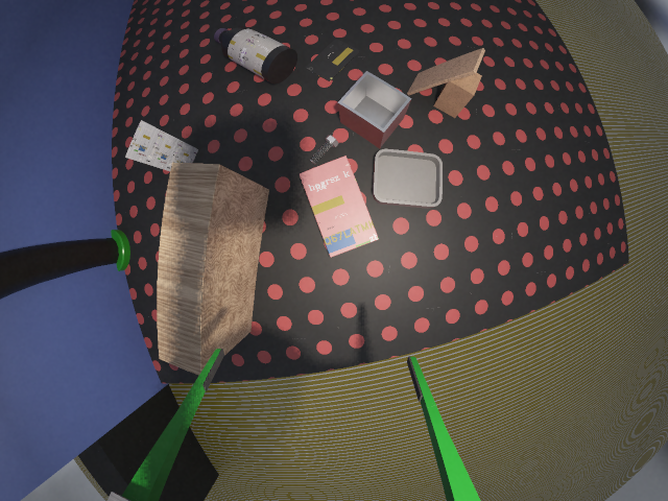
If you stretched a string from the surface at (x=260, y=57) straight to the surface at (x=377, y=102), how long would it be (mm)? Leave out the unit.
196
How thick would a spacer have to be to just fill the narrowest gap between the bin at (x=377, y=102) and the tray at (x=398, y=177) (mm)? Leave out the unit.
9
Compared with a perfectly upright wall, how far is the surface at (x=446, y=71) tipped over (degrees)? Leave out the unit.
27
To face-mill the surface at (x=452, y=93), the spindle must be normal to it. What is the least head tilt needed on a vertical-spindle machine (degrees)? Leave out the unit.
90
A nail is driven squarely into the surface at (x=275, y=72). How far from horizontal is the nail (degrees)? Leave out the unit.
0
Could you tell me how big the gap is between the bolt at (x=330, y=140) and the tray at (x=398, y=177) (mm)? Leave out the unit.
58
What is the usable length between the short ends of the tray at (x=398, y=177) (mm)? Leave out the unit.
91
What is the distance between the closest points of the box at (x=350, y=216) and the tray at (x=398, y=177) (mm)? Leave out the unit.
16
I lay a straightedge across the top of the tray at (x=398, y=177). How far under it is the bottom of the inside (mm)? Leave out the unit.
19
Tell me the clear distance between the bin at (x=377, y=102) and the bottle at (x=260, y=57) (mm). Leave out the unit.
127
